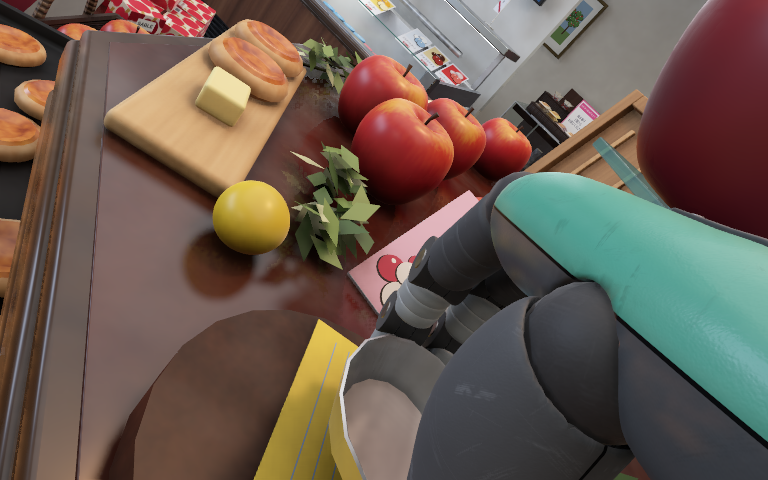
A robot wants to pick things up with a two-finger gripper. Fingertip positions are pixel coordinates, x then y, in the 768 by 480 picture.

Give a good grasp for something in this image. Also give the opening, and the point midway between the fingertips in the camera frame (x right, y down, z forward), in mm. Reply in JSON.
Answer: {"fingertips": [[176, 184], [300, 284]], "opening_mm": 90, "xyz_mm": [-83, -3, 295]}

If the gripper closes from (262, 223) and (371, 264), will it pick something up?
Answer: No

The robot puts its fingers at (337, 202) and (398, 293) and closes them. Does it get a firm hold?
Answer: No

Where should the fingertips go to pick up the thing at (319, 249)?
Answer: [[316, 214], [355, 282]]

